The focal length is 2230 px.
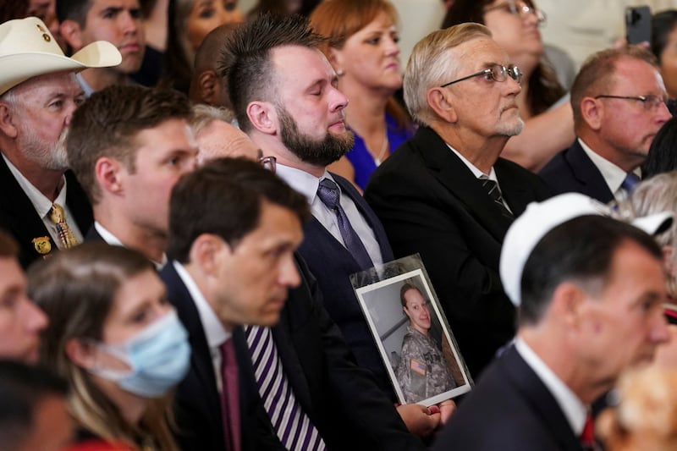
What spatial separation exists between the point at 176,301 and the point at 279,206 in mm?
320

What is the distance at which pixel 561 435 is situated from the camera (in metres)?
4.38

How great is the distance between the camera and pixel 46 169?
7.28 m

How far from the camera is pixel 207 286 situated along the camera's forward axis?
5051 millimetres

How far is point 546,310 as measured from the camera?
4.56 m

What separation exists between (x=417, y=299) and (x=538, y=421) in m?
2.53

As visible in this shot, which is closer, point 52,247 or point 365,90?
point 52,247

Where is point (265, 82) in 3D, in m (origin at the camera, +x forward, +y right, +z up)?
(7.64, -0.25, 0.49)

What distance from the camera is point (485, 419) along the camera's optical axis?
430 centimetres

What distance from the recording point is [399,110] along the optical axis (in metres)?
10.8

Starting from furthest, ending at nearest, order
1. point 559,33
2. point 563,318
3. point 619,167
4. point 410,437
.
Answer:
1. point 559,33
2. point 619,167
3. point 410,437
4. point 563,318

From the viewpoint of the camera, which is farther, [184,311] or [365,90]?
[365,90]

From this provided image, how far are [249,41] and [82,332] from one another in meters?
3.47

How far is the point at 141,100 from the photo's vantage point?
5.94 meters

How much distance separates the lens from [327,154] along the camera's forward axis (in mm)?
7371

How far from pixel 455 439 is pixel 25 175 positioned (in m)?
3.27

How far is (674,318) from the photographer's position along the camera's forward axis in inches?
238

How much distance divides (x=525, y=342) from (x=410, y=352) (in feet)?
7.01

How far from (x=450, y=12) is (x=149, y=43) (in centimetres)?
186

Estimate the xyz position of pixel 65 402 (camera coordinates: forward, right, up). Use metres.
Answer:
(3.68, -0.45, -0.29)

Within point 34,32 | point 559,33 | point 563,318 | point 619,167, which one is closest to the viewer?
point 563,318

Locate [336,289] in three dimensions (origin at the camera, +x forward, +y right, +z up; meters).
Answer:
(6.92, -0.01, -0.20)
